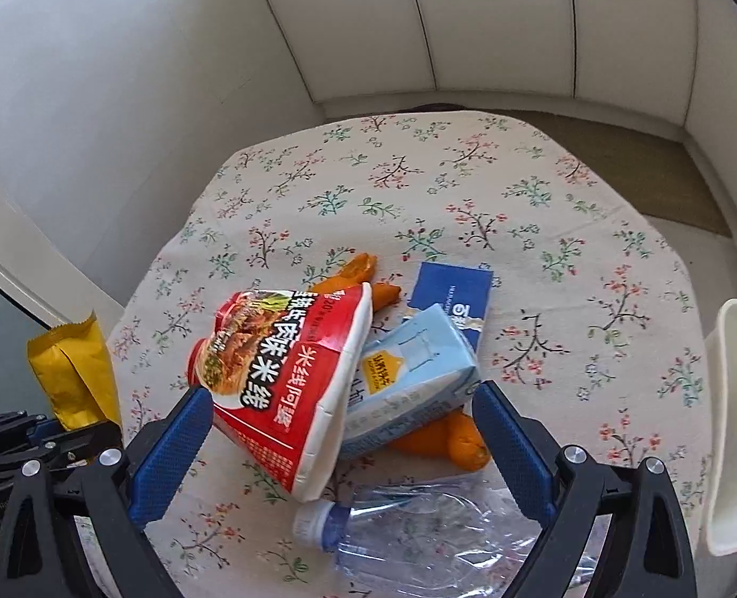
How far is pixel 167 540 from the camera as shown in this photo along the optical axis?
175mm

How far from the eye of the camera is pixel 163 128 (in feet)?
1.530

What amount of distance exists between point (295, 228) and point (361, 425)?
0.211m

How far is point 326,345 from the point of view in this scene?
15.0 centimetres

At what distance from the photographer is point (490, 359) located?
0.208 m

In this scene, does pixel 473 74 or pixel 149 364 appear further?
pixel 473 74

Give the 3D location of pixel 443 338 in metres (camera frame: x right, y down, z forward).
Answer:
(0.039, 0.020, 0.168)

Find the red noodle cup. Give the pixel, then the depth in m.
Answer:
(286, 382), 0.143 m

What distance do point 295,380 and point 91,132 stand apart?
0.539 m

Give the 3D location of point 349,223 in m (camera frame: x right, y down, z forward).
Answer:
(-0.017, -0.069, 0.293)

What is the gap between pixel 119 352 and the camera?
0.300 meters

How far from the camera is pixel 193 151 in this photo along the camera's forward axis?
1.797 ft

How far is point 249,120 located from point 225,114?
82 millimetres

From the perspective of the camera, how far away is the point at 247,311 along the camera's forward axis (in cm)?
17.4

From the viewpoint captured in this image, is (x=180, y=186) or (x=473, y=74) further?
(x=473, y=74)

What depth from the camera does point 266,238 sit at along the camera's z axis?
1.029 feet

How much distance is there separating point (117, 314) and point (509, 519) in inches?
18.69
